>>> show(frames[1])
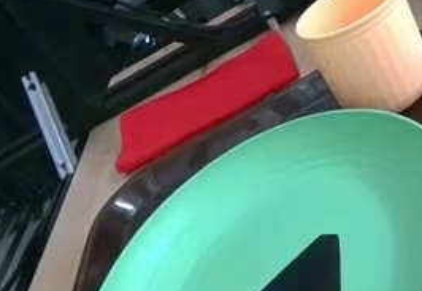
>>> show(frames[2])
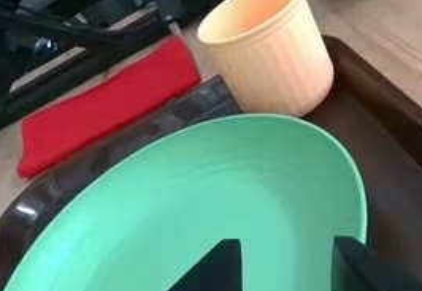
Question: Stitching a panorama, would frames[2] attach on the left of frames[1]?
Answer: No.

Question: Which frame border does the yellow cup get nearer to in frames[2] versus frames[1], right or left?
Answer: Left.

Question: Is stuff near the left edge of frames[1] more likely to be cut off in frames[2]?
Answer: Yes.

